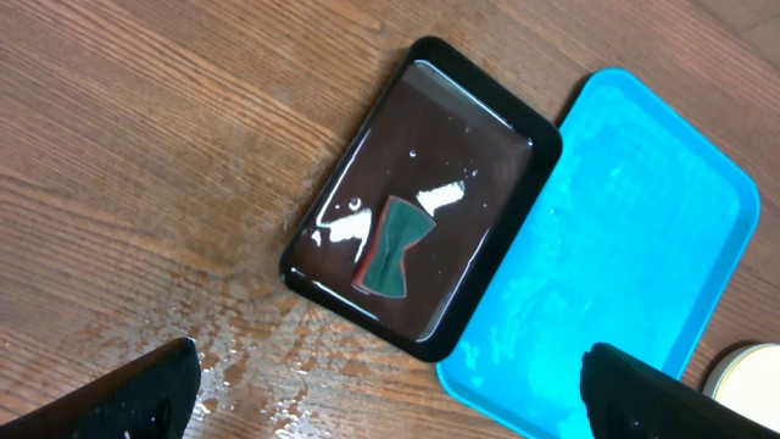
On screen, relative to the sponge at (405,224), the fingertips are lower.
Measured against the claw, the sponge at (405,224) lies right.
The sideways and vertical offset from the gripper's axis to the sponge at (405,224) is 1.4cm to the right and 11.0cm down.
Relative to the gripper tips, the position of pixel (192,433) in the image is lower.
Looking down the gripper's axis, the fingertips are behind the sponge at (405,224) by 29.1cm.
